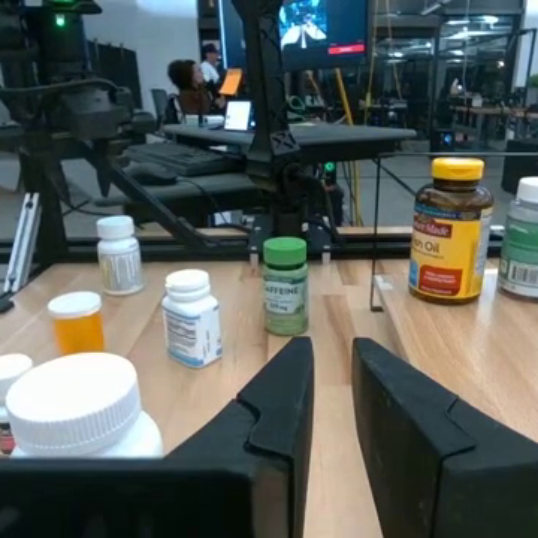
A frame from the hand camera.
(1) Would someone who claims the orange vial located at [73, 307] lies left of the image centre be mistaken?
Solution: No.
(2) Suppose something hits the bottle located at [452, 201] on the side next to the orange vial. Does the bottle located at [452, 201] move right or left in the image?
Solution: Right.
